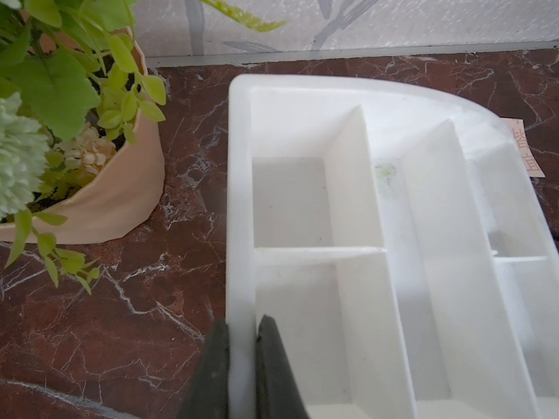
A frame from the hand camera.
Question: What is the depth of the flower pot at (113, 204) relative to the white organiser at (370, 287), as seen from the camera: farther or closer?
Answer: farther

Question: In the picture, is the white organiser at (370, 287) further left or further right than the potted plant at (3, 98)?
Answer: right

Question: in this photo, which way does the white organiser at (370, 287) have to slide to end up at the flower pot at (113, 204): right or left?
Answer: left

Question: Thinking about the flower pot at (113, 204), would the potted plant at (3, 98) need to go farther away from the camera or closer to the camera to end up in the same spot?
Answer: farther

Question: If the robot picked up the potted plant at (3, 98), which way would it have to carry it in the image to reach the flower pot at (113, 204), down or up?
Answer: down

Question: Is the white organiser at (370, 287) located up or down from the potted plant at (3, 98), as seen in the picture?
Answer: down

